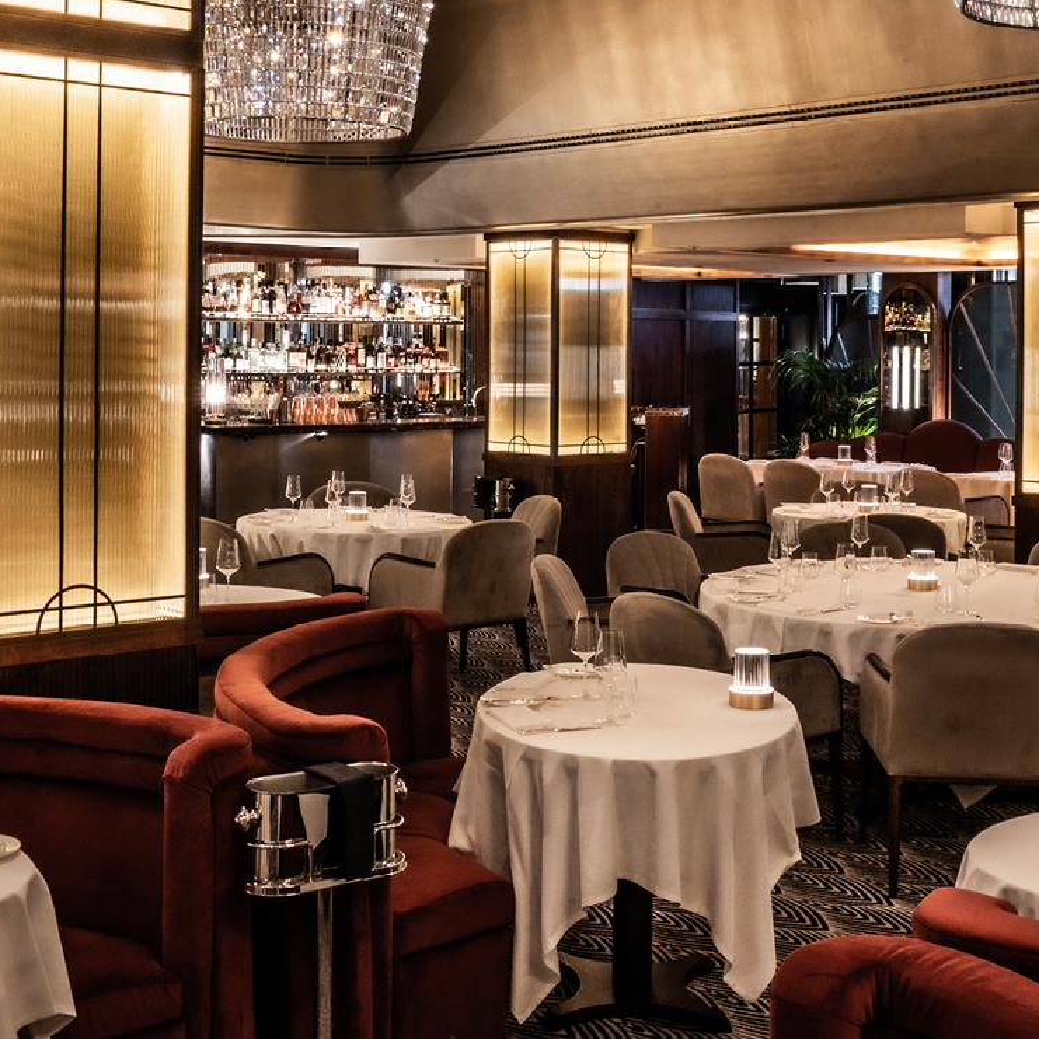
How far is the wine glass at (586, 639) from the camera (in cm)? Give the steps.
Edge pixels: (588, 612), (584, 663)
Real span ~ 14.9 cm
Span in pixels = sqrt((588 - 584)**2 + (663 - 612)**2) = 51 px
Focal length ~ 1540 px
Distance from the camera = focal length * real span / span in pixels = 1540 * 14.9 / 51 = 449.9 cm
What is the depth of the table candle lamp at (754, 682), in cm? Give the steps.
Edge pixels: (751, 646), (751, 710)
Real span ~ 19.1 cm
Span in pixels = 710 - 646 = 64 px
Distance from the camera = focal length * real span / span in pixels = 1540 * 19.1 / 64 = 459.6 cm
